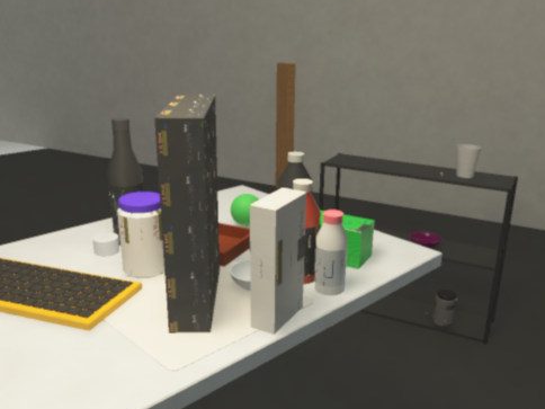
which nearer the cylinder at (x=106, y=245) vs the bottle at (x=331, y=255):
The bottle.
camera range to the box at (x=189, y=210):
698 millimeters.
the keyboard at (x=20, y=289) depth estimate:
840 millimeters.
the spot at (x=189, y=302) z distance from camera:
740 millimeters.
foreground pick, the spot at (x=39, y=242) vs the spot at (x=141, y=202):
The spot at (x=141, y=202).
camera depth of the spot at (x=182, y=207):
697 millimeters.
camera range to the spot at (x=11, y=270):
897 millimeters.
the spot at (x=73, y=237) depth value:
1081 millimeters.
